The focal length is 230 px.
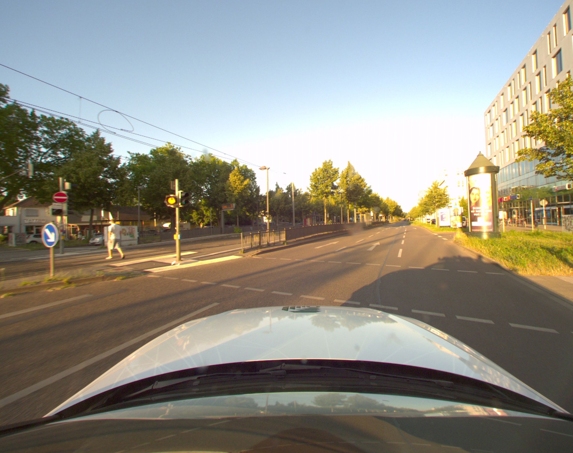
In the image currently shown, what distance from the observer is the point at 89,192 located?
1033 inches

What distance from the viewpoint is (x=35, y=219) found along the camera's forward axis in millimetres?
48243

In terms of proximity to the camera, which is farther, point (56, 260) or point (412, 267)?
point (56, 260)

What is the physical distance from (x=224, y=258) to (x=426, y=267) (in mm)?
7775

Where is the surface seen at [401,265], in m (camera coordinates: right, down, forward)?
(3.87, 1.31, 7.71)

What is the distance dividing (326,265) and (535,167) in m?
11.9

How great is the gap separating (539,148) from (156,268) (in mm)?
17084

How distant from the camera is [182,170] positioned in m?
35.2

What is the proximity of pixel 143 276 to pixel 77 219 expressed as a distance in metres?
54.5

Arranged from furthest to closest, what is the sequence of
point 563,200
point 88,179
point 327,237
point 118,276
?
point 563,200
point 88,179
point 327,237
point 118,276

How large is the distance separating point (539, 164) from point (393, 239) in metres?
9.52

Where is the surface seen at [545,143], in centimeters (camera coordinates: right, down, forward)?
(1077, -339, 900)

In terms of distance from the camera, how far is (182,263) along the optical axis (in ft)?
30.7

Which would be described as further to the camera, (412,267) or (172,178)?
(172,178)

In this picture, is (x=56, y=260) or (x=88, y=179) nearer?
(x=56, y=260)

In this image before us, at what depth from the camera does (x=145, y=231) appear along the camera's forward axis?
19895 millimetres

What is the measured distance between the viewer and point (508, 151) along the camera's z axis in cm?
4055

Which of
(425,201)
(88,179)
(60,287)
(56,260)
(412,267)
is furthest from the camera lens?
(425,201)

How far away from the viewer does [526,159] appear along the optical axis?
993 centimetres

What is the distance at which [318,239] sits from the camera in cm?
1825

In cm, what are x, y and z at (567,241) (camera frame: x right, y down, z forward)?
(1401, 72, 1096)

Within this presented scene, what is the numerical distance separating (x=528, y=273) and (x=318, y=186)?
18.3 meters

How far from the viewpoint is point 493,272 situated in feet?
21.6
